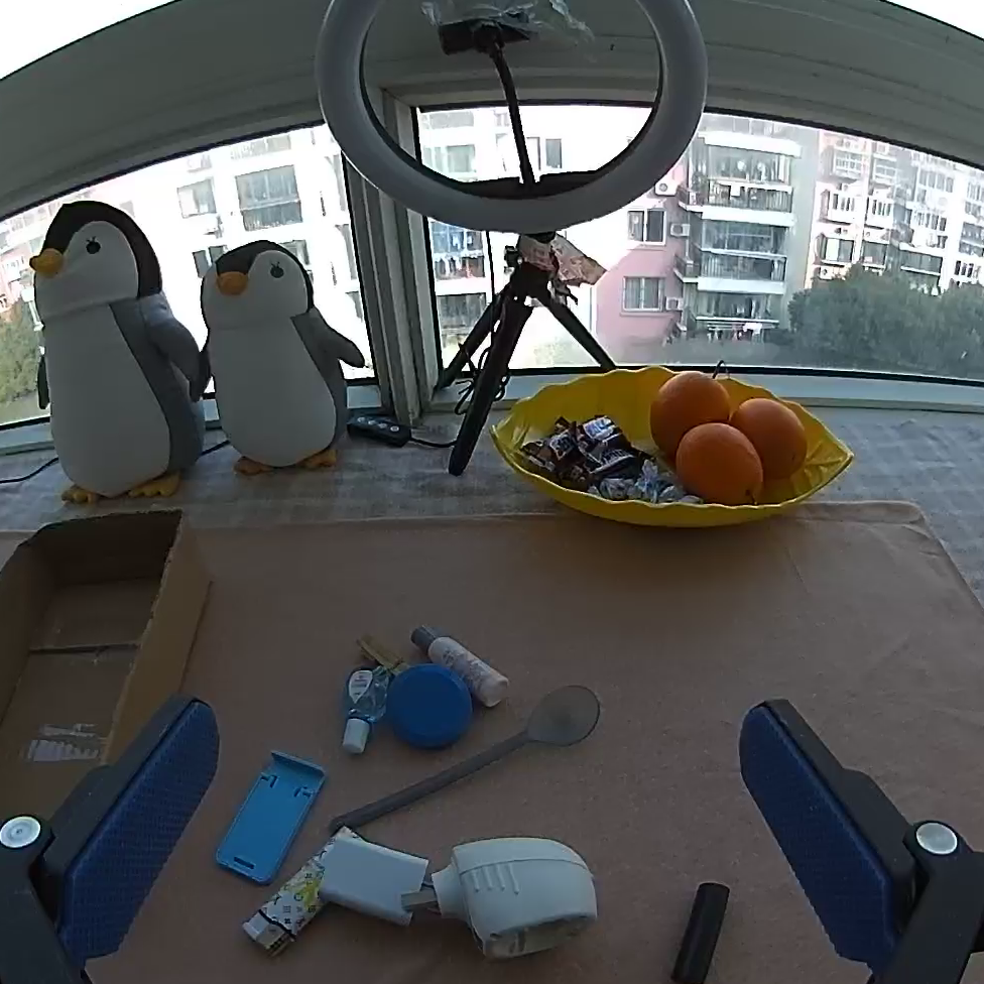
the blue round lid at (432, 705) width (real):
0.048m
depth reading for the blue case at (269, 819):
0.302m
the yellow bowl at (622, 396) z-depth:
0.576m
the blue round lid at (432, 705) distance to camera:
0.341m
